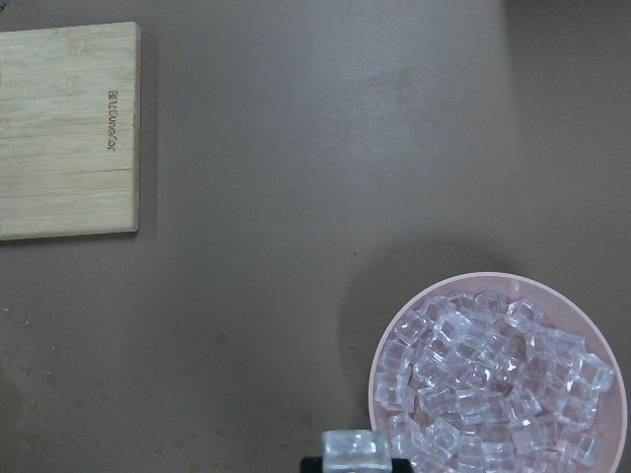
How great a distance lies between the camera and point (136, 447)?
17.51 inches

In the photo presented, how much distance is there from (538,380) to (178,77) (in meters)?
0.483

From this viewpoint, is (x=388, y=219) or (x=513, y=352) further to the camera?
(x=388, y=219)

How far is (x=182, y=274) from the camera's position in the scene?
0.477m

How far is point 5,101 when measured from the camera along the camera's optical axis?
501 millimetres

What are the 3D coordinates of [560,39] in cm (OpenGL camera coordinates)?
(27.4, 22.0, -51.2)

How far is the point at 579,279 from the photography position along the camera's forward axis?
0.463m

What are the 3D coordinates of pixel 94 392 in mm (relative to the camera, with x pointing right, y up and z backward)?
(-223, -158, -456)

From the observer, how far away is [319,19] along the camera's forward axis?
20.73 inches

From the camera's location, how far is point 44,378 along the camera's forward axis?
46.0 cm

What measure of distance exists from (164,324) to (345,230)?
211 mm

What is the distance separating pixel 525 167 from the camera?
0.486m

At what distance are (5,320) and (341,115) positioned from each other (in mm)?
416

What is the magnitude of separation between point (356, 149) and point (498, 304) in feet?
0.708

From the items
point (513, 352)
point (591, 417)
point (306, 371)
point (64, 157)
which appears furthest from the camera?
point (64, 157)

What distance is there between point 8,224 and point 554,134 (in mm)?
587

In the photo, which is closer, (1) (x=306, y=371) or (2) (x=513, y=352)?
(2) (x=513, y=352)

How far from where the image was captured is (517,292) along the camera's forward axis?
0.387 meters

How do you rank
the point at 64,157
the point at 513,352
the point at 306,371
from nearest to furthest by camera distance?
the point at 513,352, the point at 306,371, the point at 64,157

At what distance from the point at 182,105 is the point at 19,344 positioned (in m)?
0.304

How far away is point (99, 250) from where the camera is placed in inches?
19.04

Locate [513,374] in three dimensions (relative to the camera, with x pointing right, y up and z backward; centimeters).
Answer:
(17.7, -12.6, -41.0)
